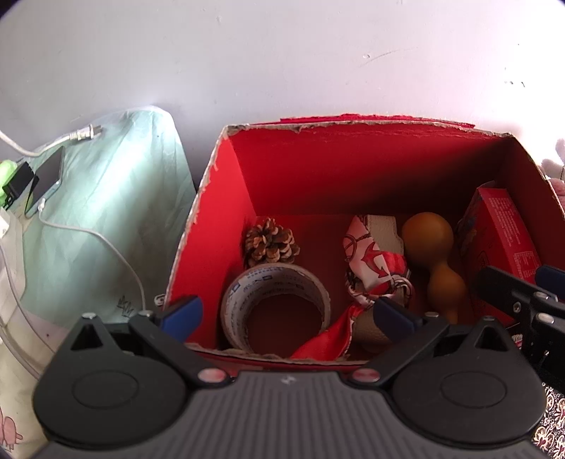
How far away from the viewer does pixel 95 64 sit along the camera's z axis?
10.14 inches

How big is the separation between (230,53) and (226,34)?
28 mm

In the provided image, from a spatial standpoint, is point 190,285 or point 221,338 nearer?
point 190,285

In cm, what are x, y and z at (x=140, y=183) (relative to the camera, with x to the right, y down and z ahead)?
(-18.5, -6.6, 28.6)

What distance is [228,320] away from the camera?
0.209m

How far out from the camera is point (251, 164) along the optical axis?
10.49 inches

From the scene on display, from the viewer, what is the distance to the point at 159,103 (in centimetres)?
32.7

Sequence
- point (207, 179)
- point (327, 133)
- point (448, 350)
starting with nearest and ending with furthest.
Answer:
point (448, 350)
point (207, 179)
point (327, 133)

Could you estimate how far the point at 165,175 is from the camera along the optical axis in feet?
1.069

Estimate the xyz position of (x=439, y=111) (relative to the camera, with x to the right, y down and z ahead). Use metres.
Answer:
(0.206, -0.174, 0.294)

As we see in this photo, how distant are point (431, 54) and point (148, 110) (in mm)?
389

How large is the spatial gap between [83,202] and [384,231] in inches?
12.71

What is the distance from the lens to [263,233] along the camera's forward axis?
27.2cm

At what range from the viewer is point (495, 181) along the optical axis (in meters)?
0.232

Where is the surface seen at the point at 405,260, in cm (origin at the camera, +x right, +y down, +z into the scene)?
(11.3, 2.3, 24.2)

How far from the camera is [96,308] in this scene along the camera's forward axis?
22.7 cm

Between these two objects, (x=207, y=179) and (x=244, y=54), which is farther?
(x=244, y=54)

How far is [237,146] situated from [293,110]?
0.132 m

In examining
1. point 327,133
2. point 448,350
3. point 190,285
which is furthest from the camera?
point 327,133

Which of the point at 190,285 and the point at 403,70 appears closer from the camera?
the point at 190,285

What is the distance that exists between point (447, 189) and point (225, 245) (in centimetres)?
25.0

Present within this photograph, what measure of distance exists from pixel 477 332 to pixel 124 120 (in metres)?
0.434

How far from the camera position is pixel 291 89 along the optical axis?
305 millimetres
